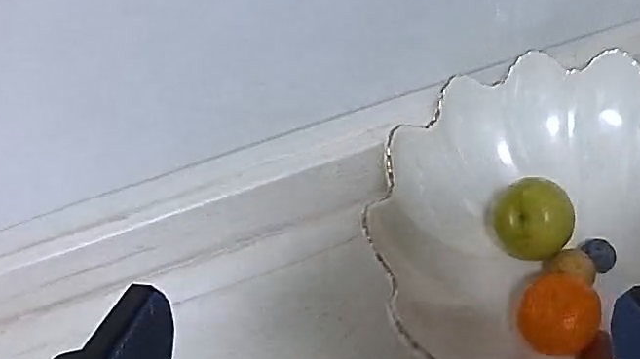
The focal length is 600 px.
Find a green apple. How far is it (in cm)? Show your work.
Position in the image: (531, 215)
Edges: (533, 177), (533, 260)
Apparent size = 260 − 177 = 83 px
True size ≈ 4.7 cm
Depth = focal length × true size / apparent size = 600 × 4.7 / 83 = 34.0 cm
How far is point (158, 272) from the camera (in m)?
0.358
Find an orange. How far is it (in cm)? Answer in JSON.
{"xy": [557, 311], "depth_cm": 27.9}
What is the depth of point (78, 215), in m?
0.326
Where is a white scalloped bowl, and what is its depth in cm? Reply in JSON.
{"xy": [618, 136], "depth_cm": 39.1}
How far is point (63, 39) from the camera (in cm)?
26.5
